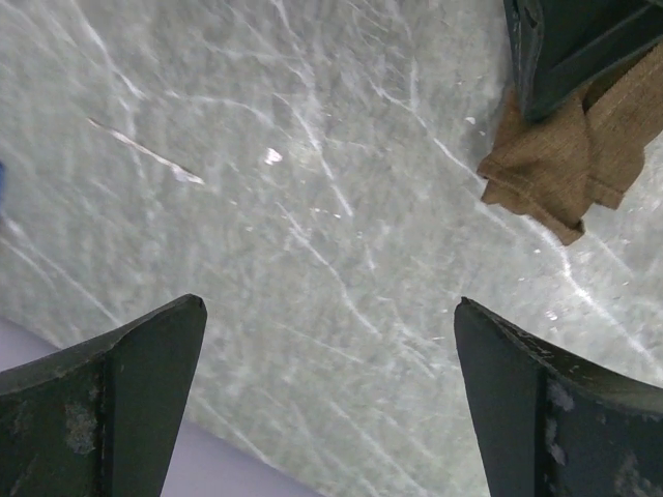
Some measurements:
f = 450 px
Point (x=502, y=366) to point (x=304, y=203), how far in cm? Tell me briefly. About 24.1 cm, straight-line.
Point (x=157, y=140) is how far from the camera in cm? Answer in a sentence. Point (x=157, y=140) sits about 34.3 cm away.
From the viewpoint of this shot, is point (x=594, y=167) under 10 cm away? No
Work out how far point (x=581, y=279) is from the camera's viewpoint. Give it in cm. Answer in a sentence. It's roughly 28.5 cm from the lens.
Estimate depth: point (x=490, y=349). Give it in cm. Answer in a sentence. Its depth is about 10.9 cm.
Which is closer: point (x=502, y=366), point (x=304, y=203)? Answer in a sentence. Point (x=502, y=366) is closer to the camera.
